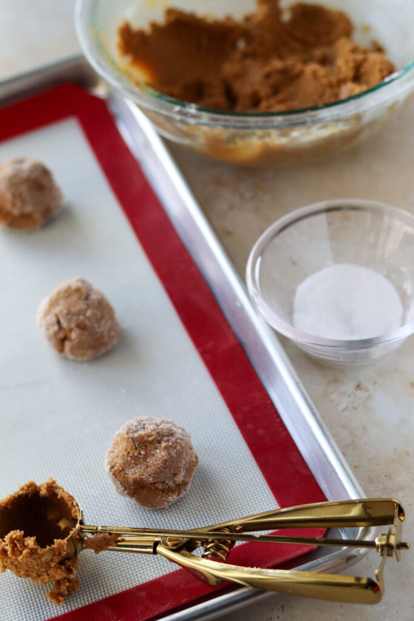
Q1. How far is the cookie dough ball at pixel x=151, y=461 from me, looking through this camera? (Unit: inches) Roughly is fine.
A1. I'd estimate 17 inches.

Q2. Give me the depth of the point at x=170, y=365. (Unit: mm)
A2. Maybe 498 millimetres.

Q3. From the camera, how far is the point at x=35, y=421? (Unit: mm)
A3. Maybe 482 millimetres.

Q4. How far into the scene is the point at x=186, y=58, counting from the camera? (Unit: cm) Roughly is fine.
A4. It's about 59 centimetres away.

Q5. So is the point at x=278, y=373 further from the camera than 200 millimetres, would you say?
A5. yes

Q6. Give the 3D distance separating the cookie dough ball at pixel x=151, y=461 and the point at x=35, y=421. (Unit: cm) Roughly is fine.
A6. Somewhere around 7 centimetres.

